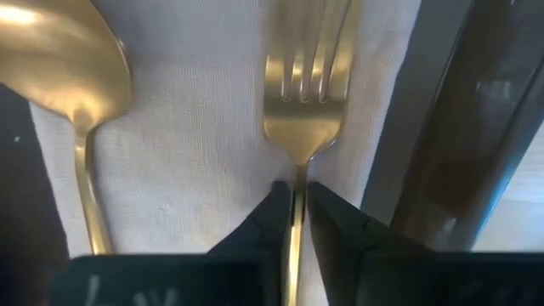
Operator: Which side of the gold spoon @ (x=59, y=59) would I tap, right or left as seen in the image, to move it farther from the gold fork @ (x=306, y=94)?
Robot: right
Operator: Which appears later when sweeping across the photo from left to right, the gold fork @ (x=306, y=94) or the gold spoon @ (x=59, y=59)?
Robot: the gold fork
